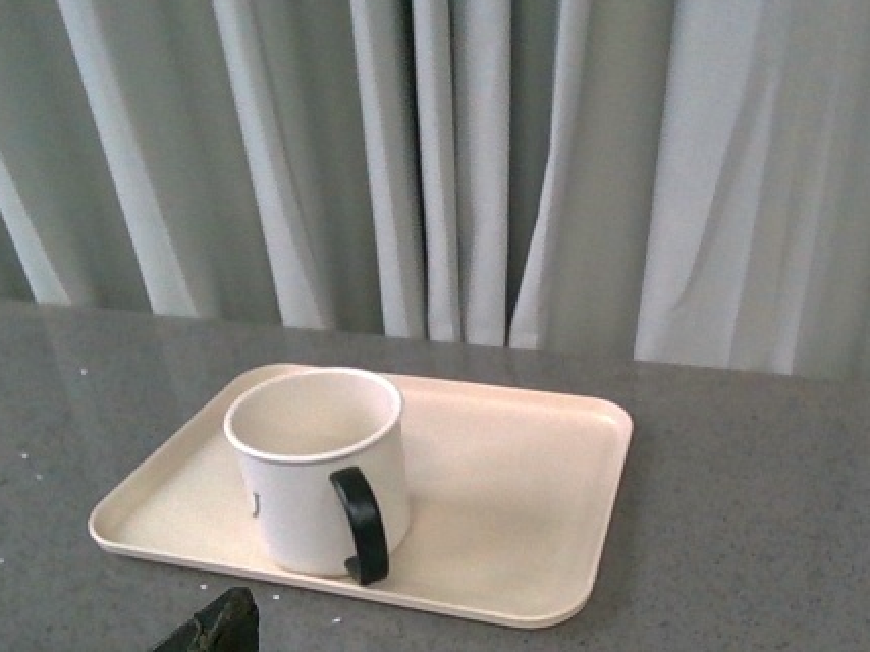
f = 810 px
Which is nearer the fingertip pads, the mug or the handle?
Options: the mug | the handle
-> the handle
